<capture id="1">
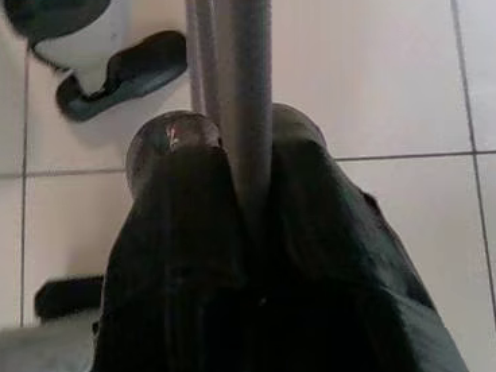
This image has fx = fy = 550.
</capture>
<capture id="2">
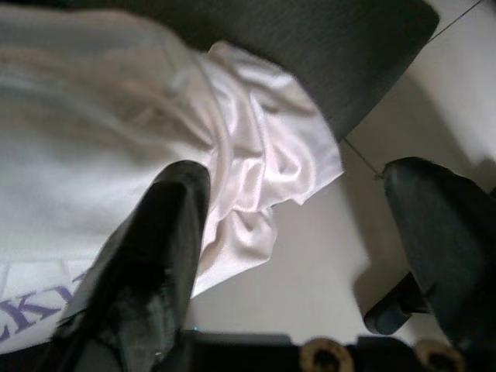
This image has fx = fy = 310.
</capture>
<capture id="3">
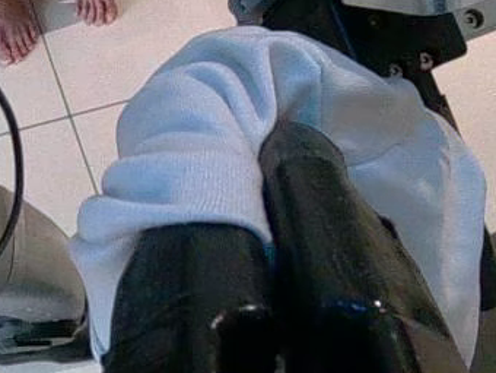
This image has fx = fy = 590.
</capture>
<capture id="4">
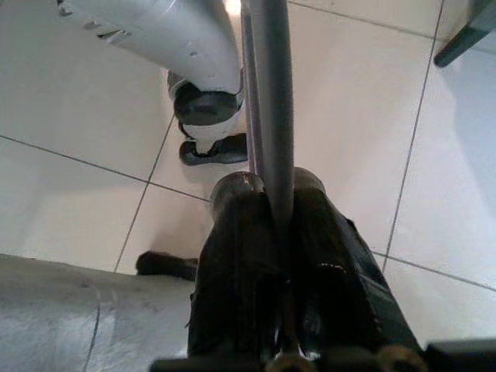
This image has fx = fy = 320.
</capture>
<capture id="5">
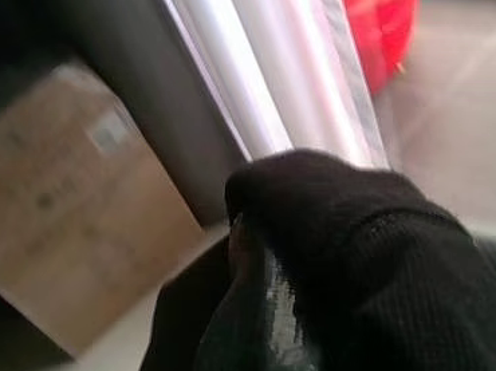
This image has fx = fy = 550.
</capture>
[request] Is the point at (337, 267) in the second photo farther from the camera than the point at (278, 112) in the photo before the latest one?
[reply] Yes
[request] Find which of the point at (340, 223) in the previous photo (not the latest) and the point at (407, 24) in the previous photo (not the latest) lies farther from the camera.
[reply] The point at (407, 24) in the previous photo (not the latest)
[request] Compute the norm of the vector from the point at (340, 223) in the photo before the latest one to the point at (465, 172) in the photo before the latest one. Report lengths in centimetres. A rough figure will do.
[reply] 74 cm
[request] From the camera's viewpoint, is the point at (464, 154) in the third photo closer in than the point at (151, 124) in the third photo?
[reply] No
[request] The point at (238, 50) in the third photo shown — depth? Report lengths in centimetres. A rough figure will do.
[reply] 10 cm
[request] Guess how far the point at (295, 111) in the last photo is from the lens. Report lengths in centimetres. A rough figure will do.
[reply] 93 cm
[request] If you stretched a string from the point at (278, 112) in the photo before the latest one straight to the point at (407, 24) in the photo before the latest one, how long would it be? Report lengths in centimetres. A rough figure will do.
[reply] 85 cm
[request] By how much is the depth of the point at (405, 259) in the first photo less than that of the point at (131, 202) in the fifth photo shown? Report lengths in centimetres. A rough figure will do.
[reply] 102 cm
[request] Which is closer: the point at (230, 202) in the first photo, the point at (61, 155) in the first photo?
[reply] The point at (230, 202) in the first photo
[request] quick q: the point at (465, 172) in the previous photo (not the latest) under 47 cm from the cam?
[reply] No
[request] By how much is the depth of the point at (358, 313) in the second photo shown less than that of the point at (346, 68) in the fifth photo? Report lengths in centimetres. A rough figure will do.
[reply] 35 cm
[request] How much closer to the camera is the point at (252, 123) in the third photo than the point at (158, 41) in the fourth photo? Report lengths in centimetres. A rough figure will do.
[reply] 16 cm
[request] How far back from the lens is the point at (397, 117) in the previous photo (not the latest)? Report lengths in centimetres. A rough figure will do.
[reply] 70 cm
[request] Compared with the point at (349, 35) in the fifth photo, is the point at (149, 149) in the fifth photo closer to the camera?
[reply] No
